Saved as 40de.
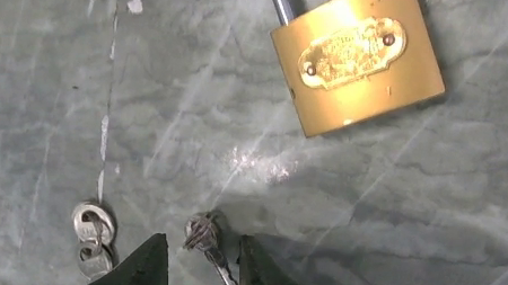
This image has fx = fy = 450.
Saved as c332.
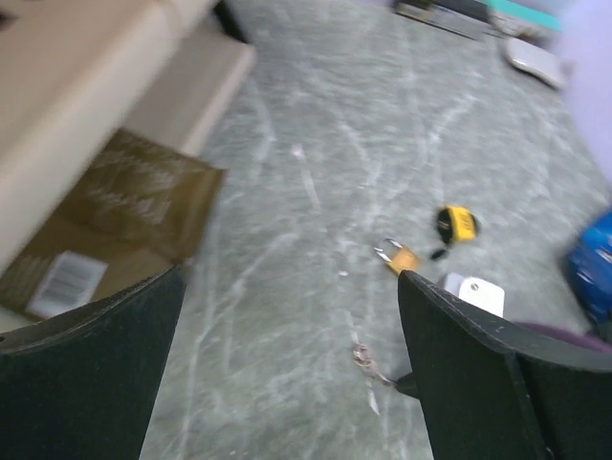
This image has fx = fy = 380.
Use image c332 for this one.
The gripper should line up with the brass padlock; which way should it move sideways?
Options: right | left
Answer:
right
